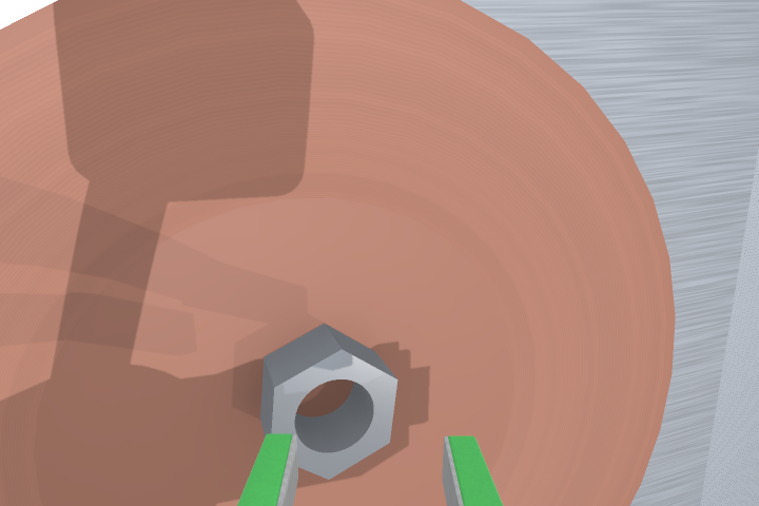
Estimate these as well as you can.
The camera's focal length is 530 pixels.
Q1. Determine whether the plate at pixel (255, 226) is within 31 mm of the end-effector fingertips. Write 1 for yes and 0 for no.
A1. 0

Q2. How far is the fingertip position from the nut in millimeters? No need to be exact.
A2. 41 mm

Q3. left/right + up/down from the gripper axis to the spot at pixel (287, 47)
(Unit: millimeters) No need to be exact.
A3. Left by 19 mm, up by 79 mm

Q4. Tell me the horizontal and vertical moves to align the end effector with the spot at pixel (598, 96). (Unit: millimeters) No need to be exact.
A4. Right by 67 mm, up by 69 mm

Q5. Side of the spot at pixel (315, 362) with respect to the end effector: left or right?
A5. Left

